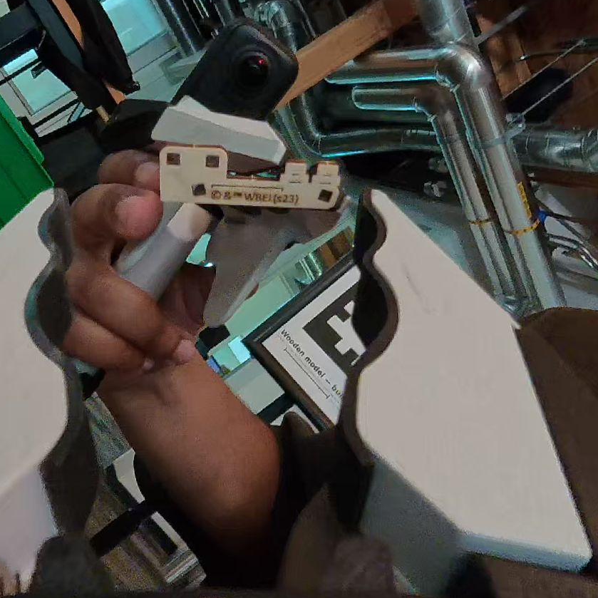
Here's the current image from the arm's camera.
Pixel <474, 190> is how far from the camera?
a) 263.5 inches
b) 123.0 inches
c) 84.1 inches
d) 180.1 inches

b)

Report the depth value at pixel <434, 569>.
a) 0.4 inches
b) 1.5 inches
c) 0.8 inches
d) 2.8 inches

d)

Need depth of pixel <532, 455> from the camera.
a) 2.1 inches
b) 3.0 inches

b)

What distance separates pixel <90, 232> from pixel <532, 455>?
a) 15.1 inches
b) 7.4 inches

b)

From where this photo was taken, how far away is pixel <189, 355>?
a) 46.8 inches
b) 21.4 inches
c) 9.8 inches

c)

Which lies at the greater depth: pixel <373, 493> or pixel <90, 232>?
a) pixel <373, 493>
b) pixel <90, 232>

b)

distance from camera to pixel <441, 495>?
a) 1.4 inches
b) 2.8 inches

b)

